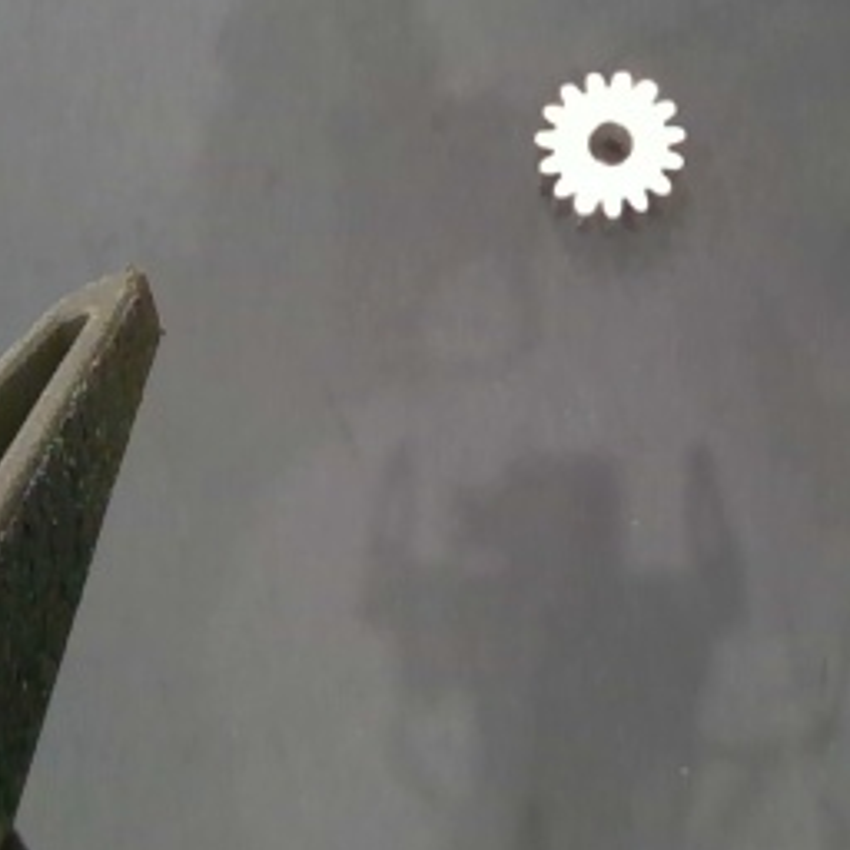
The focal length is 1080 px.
Query: Considering the gripper fingers open to 8 cm, is the smaller gear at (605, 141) narrow enough to fit between them?
Result: yep
Query: Should the smaller gear be moved right or left so that it lands in the horizontal middle of the photo?
Result: left
